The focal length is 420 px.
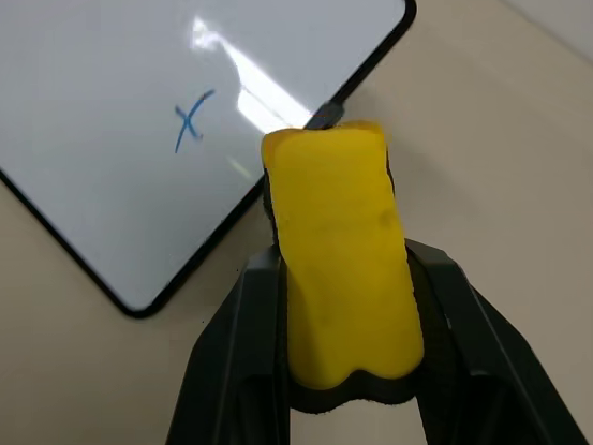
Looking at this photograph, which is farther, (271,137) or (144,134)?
(144,134)

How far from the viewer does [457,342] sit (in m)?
0.064

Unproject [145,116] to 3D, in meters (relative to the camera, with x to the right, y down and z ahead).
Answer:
(-0.076, -0.054, 0.213)

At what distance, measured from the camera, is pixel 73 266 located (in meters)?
0.210

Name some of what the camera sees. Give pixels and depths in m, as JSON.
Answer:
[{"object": "drawing", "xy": [189, 122], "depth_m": 0.209}]

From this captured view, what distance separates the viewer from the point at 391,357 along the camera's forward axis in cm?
7.5

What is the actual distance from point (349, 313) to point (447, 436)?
25 millimetres

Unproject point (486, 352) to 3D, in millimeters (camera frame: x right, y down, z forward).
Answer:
(29, 20, 64)

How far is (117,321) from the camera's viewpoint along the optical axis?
0.202m

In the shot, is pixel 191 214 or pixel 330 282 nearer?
pixel 330 282

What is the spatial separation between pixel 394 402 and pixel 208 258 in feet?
0.475

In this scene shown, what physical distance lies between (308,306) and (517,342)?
3.5 centimetres

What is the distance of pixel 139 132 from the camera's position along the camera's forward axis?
0.697 feet

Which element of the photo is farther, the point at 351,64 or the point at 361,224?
the point at 351,64

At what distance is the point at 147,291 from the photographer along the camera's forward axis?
20.5 cm

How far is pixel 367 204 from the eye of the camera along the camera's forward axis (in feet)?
0.286

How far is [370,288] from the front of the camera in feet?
0.260

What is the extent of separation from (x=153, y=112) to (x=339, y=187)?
0.510 feet
